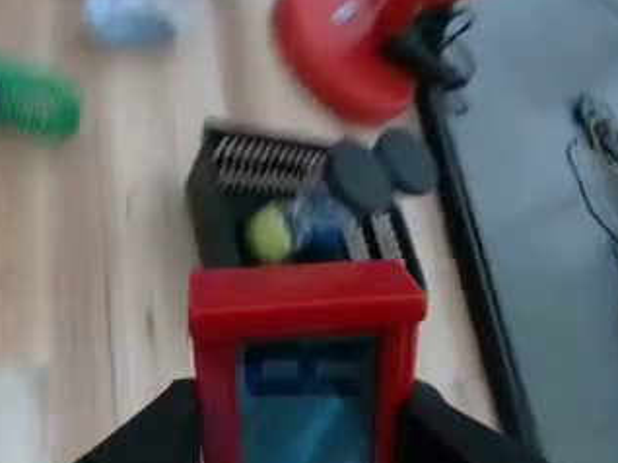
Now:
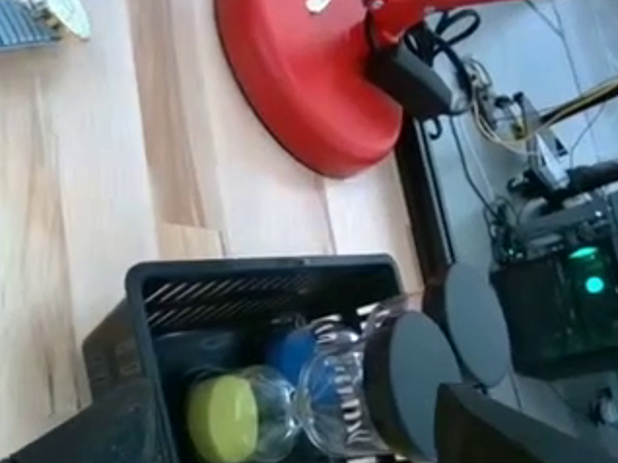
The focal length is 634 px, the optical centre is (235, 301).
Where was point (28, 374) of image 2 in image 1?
[156, 197]
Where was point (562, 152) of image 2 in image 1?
out of view
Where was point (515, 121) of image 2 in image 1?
out of view
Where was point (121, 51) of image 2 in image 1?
[209, 46]
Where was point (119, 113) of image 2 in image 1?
[208, 78]
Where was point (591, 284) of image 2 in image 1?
out of view
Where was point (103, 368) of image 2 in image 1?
[194, 190]
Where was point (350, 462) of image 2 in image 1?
hidden
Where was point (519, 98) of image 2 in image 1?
out of view
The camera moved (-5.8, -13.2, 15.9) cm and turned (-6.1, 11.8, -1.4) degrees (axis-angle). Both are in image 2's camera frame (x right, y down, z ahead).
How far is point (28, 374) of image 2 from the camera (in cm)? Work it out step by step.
Same point in image 1: (156, 197)
Lens distortion: small
Corrected for the turn = (156, 197) rotated by (6.1, -11.8, 1.4) degrees = (18, 115)
Disparity in y = 115 − 374 = -259 px
Pixels from centre = 115 − 301 = -186 px
Depth = (focal length × move down − pixels from centre × move ahead) / disparity = (634 × (-13.2) − (-186) × 15.9) / (-259) = (-8368.8 − (-2957.4)) / (-259) = -5411.4 / (-259) = 20.9 cm
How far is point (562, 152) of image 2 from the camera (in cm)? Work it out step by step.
Same point in image 1: out of view, so can't triangulate
Estimated depth ≈ 369.0 cm
